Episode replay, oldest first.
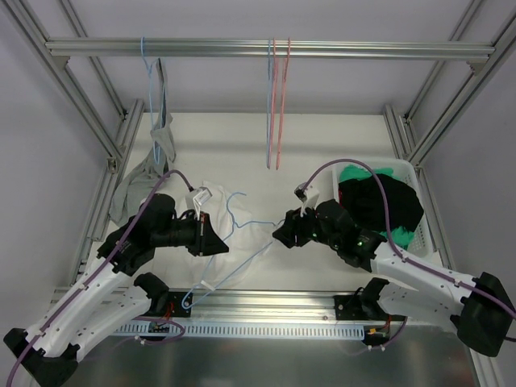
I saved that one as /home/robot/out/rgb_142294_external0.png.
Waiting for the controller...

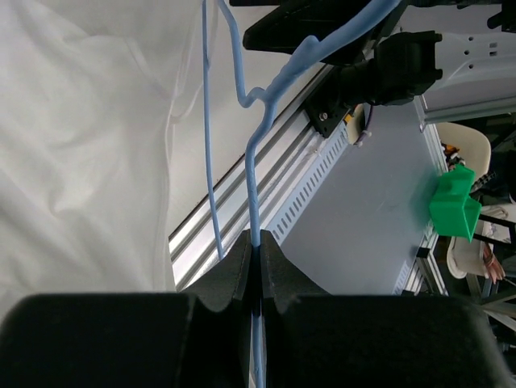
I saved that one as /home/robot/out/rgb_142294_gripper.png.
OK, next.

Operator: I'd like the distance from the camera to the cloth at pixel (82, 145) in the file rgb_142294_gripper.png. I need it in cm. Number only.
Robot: 27.0
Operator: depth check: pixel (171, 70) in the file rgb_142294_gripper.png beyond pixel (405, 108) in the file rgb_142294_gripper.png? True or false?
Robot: false
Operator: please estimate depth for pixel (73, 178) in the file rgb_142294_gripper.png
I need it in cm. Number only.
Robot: 26.6
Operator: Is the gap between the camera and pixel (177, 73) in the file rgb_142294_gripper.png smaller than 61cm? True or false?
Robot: true
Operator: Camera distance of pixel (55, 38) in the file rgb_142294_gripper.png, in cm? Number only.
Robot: 25.6
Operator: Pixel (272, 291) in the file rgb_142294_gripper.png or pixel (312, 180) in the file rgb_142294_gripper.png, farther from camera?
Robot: pixel (312, 180) in the file rgb_142294_gripper.png
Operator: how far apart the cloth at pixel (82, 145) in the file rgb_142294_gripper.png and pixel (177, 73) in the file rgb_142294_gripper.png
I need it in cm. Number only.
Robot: 12.3
